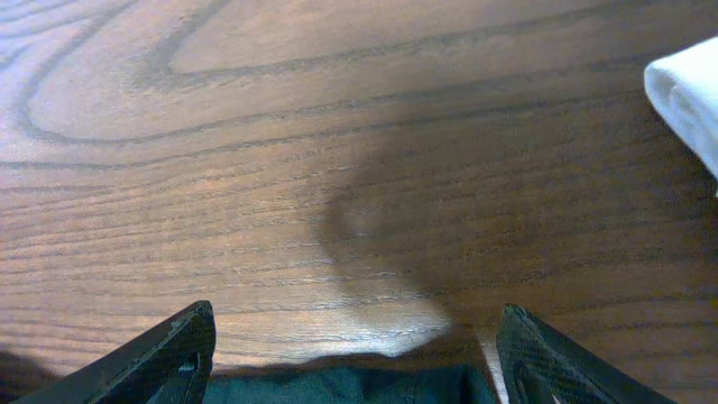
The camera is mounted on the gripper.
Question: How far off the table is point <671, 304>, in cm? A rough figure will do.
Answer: 0 centimeters

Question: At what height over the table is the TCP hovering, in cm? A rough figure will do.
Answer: 3 centimeters

